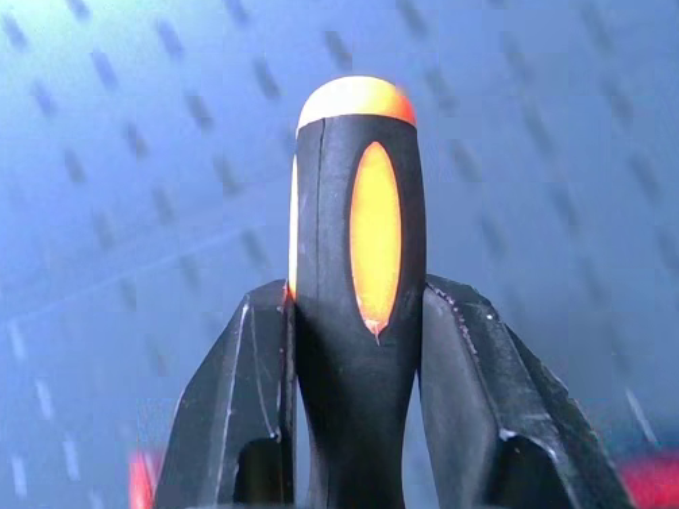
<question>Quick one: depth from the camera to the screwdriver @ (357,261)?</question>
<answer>8.6 cm</answer>
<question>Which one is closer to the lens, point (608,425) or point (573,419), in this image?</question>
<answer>Point (573,419)</answer>
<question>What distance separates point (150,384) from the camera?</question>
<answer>18.6 cm</answer>
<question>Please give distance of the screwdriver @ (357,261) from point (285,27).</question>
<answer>11.6 cm</answer>
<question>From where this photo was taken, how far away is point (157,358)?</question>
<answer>18.6 cm</answer>
